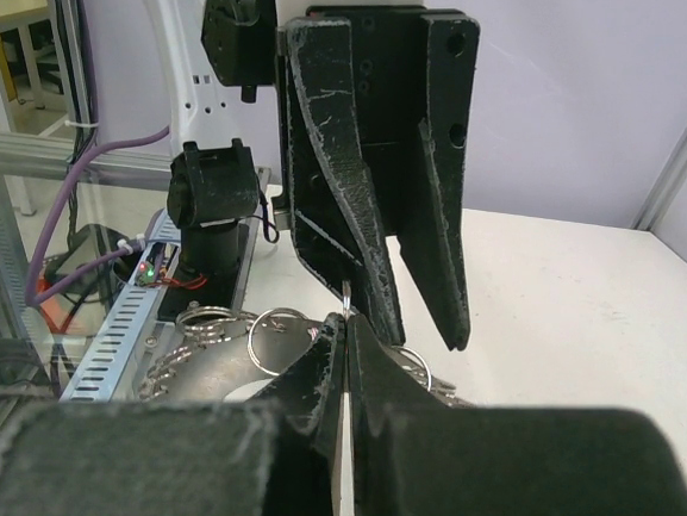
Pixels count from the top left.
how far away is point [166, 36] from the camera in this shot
427 millimetres.
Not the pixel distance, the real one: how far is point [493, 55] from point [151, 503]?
797 millimetres.
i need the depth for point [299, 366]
98 millimetres.
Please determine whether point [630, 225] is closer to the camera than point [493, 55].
No.
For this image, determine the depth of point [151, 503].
30 millimetres.
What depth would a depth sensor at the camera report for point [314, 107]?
163 millimetres.
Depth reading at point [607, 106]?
766 millimetres.
